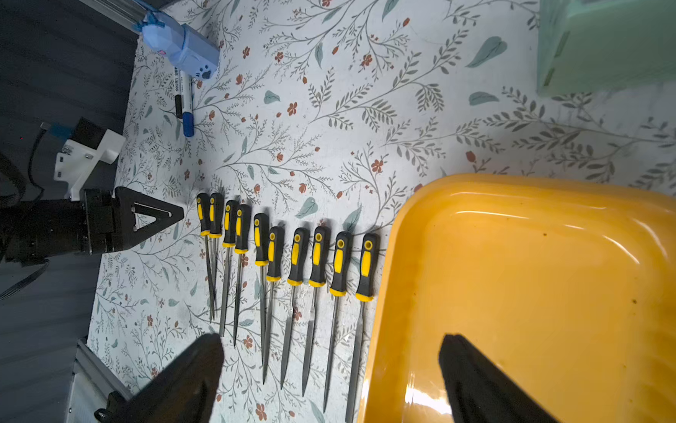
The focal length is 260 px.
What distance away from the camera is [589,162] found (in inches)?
7.44

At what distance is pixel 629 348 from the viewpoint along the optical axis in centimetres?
17.0

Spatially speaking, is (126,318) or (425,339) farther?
(126,318)

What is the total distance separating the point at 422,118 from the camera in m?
0.250

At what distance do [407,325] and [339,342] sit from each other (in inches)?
3.18

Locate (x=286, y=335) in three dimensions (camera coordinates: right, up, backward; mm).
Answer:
(-60, -134, -303)

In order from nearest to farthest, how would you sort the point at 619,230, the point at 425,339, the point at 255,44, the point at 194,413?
1. the point at 194,413
2. the point at 619,230
3. the point at 425,339
4. the point at 255,44

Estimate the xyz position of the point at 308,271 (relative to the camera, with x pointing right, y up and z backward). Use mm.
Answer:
(-35, -65, -300)

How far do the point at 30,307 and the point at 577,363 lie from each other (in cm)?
87.6

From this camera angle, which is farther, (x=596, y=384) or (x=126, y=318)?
(x=126, y=318)

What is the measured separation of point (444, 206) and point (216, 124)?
0.369 metres

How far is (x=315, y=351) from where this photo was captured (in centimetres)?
28.7

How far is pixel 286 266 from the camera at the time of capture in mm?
318

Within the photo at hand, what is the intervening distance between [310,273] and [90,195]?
0.836ft

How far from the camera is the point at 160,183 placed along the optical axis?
1.579ft

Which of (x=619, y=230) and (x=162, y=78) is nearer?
(x=619, y=230)

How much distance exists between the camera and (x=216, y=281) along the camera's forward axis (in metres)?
0.380

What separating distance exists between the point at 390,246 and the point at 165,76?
57.8 centimetres

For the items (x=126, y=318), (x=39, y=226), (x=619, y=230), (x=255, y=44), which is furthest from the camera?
(x=126, y=318)

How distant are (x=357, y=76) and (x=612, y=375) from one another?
1.020 ft

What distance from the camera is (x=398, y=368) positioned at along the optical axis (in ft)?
0.755

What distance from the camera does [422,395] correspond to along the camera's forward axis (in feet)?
0.752

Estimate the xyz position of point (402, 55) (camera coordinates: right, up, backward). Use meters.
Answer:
(0.067, 0.153, -0.265)
